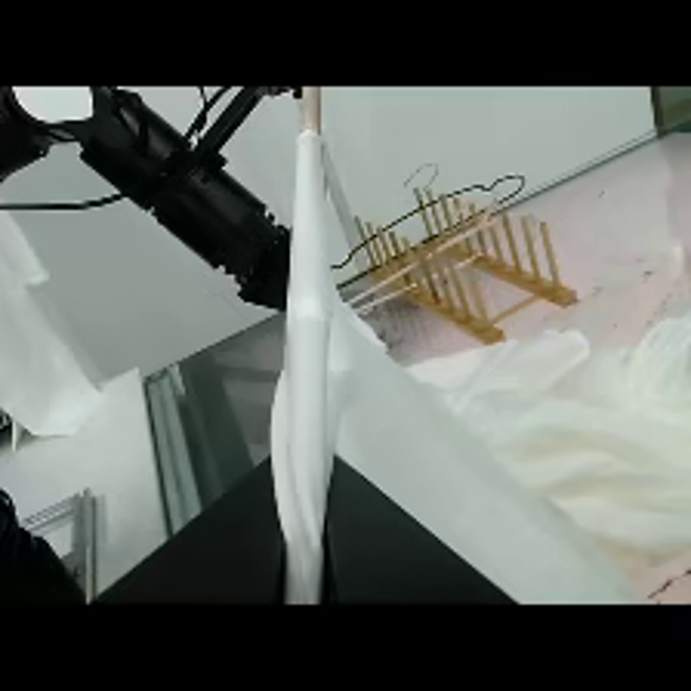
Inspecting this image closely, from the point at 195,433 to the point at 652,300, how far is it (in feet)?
2.011

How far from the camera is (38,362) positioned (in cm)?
113.9

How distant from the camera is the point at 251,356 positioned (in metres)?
1.151

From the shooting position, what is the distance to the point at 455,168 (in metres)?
1.248

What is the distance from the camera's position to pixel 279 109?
3.721ft

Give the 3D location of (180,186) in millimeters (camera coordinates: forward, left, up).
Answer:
(562, 95, 154)

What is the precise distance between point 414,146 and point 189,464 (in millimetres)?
676

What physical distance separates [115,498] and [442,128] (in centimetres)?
81.8

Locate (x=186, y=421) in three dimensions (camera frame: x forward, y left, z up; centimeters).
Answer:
(104.6, 16.7, -6.1)

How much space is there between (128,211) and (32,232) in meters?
0.153

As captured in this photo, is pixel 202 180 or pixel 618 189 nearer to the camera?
pixel 202 180

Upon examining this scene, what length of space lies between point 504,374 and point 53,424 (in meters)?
0.725

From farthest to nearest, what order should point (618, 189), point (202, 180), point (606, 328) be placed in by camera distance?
point (618, 189) → point (606, 328) → point (202, 180)

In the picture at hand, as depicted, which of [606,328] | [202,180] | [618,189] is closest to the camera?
[202,180]

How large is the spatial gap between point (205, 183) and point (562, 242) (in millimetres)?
693

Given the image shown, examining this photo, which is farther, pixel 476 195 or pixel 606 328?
pixel 476 195

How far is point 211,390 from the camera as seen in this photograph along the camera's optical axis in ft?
3.608

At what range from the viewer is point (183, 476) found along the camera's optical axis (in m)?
0.918

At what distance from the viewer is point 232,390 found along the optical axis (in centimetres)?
107.3

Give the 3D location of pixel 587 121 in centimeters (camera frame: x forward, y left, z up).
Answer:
(127.4, -51.5, 46.3)

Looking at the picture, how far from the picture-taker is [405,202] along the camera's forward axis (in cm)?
125.1

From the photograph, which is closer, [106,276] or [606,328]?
[606,328]

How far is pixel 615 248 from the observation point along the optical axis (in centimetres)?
99.2
